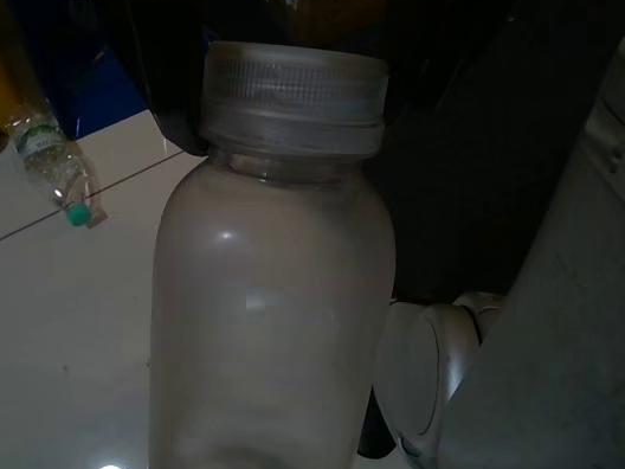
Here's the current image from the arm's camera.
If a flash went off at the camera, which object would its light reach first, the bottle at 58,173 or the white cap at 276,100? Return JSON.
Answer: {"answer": "the white cap"}
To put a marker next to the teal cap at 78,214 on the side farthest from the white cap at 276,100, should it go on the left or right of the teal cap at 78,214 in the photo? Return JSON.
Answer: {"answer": "left"}
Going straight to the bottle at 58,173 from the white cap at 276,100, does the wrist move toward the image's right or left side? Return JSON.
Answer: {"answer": "left"}
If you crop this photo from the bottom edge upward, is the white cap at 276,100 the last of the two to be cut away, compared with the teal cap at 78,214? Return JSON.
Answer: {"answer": "yes"}
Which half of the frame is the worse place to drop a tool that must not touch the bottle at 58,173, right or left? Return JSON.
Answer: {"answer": "left"}
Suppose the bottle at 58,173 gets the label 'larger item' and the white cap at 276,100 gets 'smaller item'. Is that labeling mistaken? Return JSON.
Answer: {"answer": "no"}
